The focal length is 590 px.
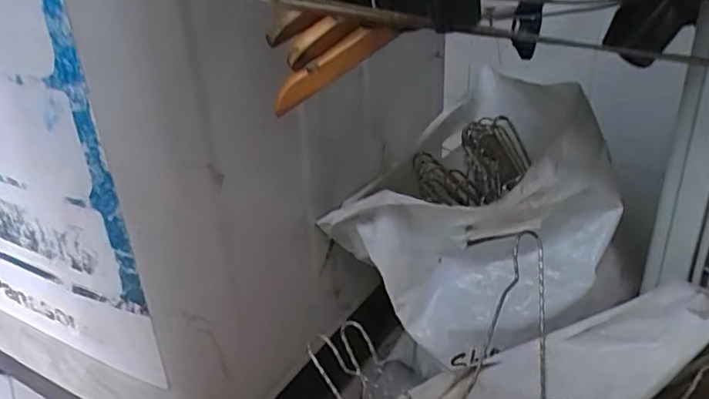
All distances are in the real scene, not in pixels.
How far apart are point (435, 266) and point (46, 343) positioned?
17.67 inches

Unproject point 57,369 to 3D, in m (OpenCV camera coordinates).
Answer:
(-0.348, 0.199, 0.696)

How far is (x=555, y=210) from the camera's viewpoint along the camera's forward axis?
55.4 centimetres

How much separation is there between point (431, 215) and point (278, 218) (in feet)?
0.558

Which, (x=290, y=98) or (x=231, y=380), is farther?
(x=231, y=380)

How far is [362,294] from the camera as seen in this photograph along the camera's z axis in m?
0.817

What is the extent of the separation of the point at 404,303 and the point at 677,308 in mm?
252

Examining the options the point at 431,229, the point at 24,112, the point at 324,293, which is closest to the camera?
the point at 24,112

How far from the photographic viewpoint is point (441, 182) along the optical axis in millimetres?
743

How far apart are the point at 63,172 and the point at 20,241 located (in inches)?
5.81

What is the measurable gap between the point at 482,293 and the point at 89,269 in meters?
0.380

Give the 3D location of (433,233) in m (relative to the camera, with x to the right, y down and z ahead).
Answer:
(0.076, 0.032, 0.574)

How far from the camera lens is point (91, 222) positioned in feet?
1.672

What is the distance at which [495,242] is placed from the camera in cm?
58.2

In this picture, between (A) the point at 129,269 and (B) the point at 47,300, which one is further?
(B) the point at 47,300

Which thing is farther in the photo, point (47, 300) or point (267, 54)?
point (47, 300)

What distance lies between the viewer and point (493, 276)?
0.603m

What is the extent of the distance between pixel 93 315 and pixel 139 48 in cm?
27.0

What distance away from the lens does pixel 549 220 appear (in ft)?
1.838

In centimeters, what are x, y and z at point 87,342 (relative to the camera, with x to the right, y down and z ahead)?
(-27.6, 14.8, 61.4)

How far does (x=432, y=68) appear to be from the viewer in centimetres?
79.3

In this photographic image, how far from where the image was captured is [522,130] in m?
0.777

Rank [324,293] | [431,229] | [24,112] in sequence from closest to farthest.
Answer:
[24,112], [431,229], [324,293]
